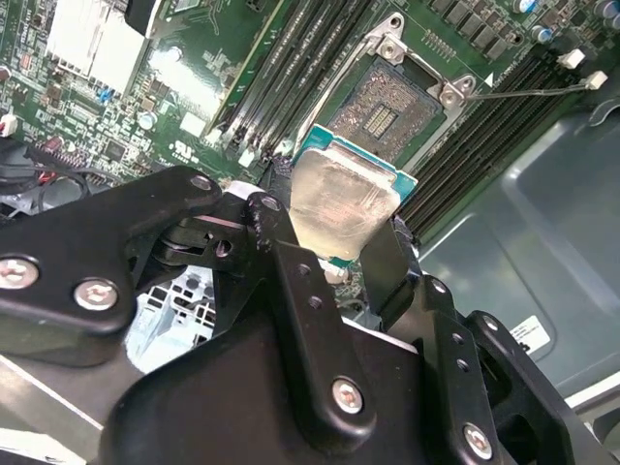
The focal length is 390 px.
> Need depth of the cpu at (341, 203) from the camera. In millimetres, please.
146 mm
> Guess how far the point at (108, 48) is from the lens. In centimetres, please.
20.8 cm
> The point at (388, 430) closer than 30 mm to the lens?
no
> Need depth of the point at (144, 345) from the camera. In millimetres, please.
252 mm
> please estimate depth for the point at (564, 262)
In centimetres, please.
19.1 cm
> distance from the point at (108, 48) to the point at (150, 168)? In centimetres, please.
7.7 cm
